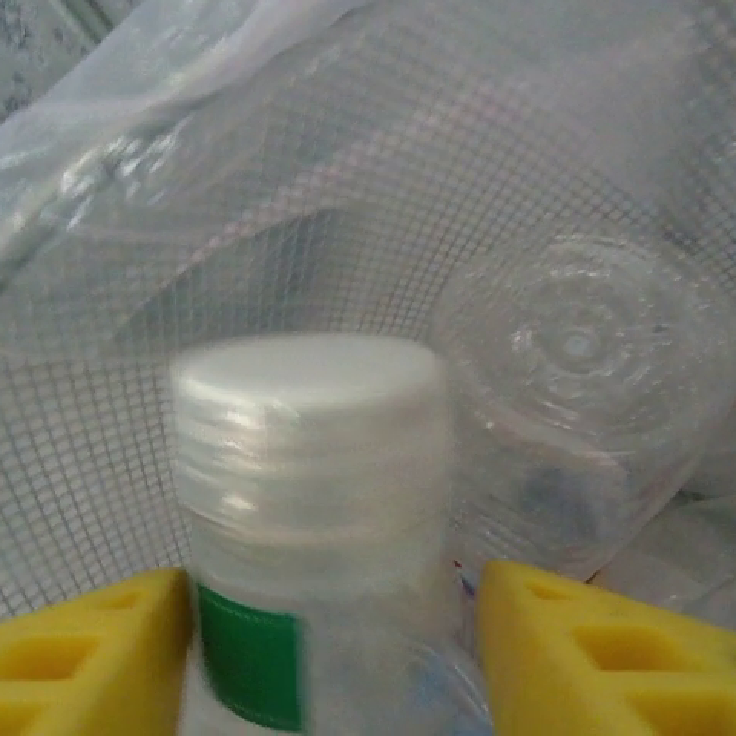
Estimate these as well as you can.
Q1. What tool-frame translation puts the tip on the white bottle @ (x=315, y=440)? (Unit: cm)
A1. 0.3 centimeters to the left, 3.0 centimeters up and 0.2 centimeters back

